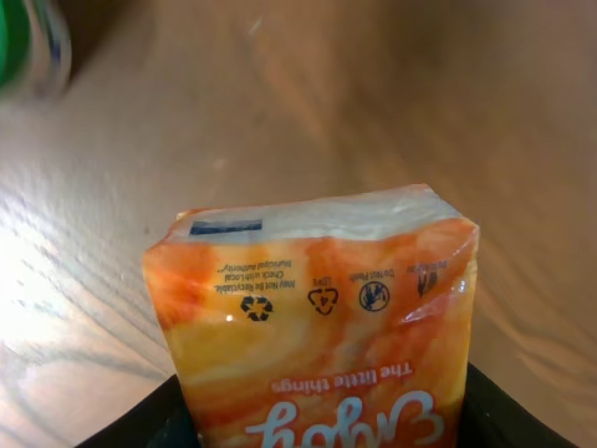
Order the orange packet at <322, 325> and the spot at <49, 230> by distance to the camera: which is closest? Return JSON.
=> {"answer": "orange packet at <322, 325>"}
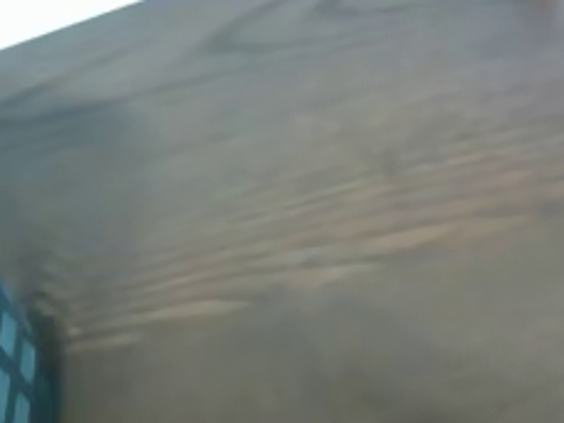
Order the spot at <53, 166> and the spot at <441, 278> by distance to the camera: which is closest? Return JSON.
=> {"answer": "spot at <441, 278>"}
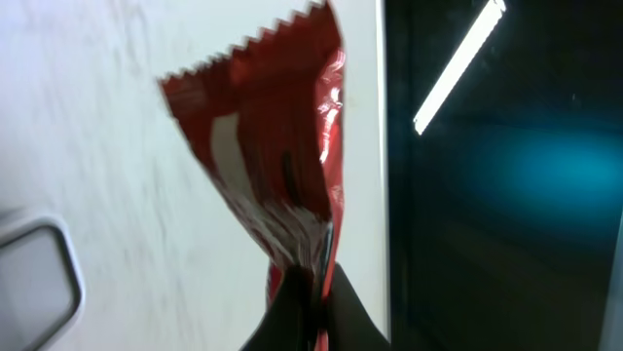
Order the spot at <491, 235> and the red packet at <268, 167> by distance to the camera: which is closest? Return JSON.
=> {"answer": "red packet at <268, 167>"}
